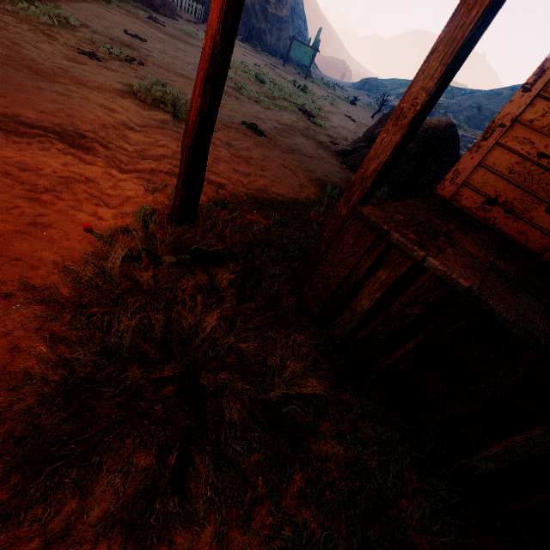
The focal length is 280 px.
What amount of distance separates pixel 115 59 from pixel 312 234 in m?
5.85

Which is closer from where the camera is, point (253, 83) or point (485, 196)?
point (485, 196)

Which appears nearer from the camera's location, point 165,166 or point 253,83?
point 165,166

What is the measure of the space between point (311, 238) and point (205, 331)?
6.90 feet

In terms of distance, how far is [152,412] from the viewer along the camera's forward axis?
105 centimetres

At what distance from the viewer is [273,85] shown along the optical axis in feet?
41.1

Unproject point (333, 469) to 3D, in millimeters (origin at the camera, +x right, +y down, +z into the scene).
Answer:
(319, 1071, 1513)

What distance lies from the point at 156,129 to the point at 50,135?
1477 mm

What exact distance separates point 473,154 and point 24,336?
3910 mm

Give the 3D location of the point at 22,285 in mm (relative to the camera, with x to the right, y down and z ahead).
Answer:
(-1449, 62, 1580)

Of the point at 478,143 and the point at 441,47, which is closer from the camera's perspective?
the point at 441,47

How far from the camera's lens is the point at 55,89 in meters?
3.54

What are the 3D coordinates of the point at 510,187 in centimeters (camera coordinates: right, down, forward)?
(232, -86, 271)

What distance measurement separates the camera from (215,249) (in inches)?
71.2

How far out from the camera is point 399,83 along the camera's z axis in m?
52.5

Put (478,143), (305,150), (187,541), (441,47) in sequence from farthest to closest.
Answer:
(305,150)
(478,143)
(441,47)
(187,541)

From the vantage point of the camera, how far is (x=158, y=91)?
15.4 ft

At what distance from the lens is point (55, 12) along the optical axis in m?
6.25

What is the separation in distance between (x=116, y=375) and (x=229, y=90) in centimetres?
889

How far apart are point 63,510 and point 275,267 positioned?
78.1 inches

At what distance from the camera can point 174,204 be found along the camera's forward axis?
2.40 meters

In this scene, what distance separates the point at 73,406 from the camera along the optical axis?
1074 millimetres

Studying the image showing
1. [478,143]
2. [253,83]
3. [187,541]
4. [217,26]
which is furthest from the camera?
[253,83]
